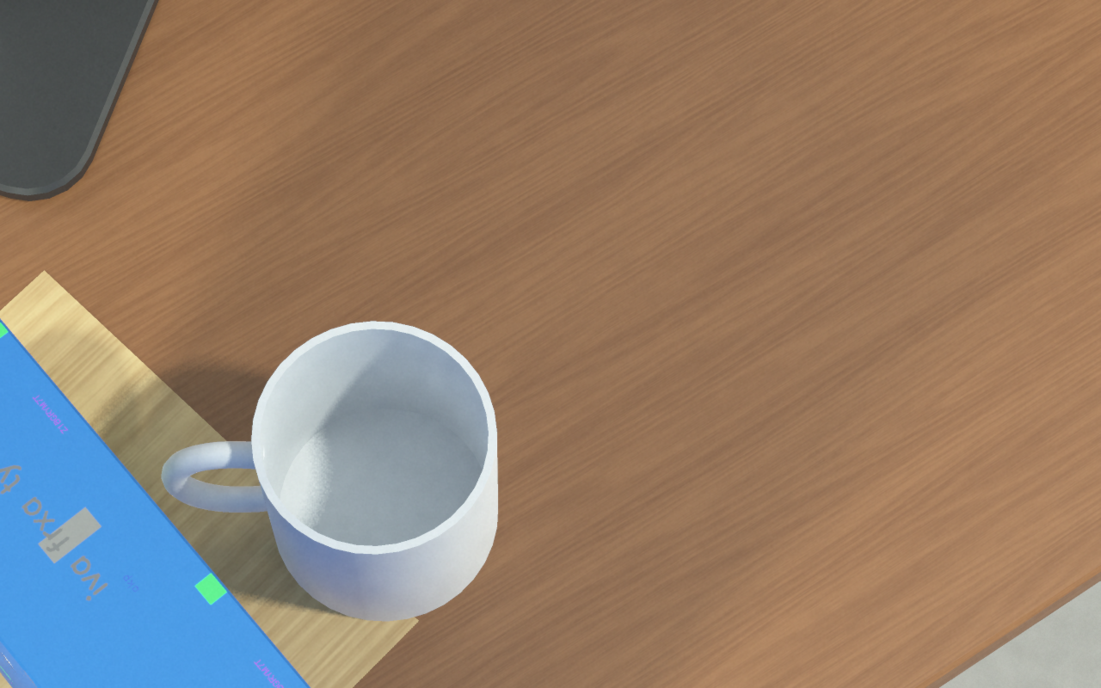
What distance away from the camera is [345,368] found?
1071 mm

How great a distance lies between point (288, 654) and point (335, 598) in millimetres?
31

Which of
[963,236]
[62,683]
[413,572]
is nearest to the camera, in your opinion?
[62,683]

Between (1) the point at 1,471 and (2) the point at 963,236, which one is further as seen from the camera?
(2) the point at 963,236

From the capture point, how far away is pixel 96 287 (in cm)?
114.3

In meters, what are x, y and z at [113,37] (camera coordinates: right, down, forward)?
(-0.178, -0.125, 1.170)

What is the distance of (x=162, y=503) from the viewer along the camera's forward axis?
3.649 feet

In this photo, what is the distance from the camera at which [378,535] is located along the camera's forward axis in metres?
1.10

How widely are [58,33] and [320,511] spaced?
9.08 inches

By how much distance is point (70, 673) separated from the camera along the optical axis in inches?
30.31

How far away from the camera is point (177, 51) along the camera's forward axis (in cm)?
117.9

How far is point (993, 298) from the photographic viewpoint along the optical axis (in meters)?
1.15

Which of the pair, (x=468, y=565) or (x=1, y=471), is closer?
(x=1, y=471)

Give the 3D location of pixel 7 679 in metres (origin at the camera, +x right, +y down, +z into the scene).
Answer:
(-0.201, 0.125, 1.063)

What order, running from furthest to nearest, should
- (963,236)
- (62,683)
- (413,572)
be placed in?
1. (963,236)
2. (413,572)
3. (62,683)

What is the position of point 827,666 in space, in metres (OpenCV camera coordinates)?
(0.106, 0.123, 1.094)

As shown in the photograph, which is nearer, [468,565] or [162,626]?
[162,626]

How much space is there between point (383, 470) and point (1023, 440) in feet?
0.82

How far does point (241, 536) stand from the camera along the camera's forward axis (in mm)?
1108

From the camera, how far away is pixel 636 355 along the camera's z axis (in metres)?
1.14

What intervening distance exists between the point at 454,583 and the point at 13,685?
16.8 centimetres

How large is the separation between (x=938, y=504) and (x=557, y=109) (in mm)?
224

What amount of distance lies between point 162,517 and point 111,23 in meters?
0.43
